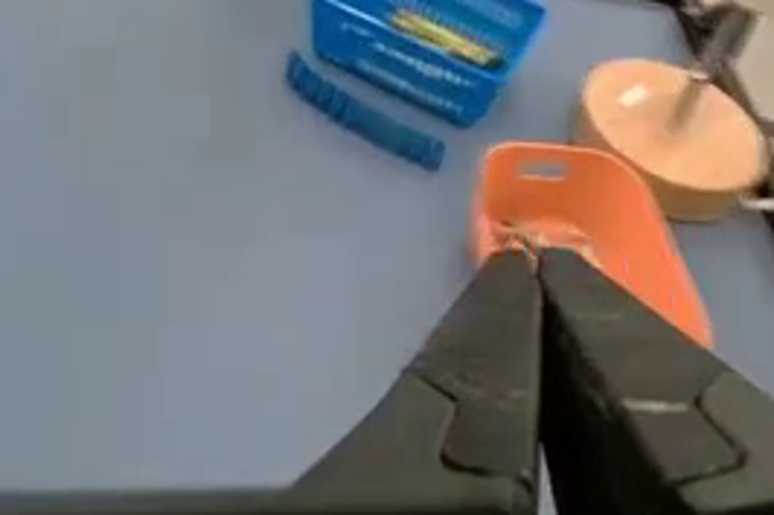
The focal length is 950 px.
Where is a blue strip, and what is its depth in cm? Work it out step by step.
Pixel: (359, 114)
Edges: (289, 70), (441, 162)
Apparent size = sqrt((441 - 289)^2 + (162 - 70)^2) = 178 px
Actual size ≈ 11.9 cm
Depth = focal length * actual size / apparent size = 950 * 11.9 / 178 = 63.5 cm
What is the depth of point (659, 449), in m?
0.065
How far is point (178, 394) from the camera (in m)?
0.454
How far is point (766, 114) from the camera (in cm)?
234.8
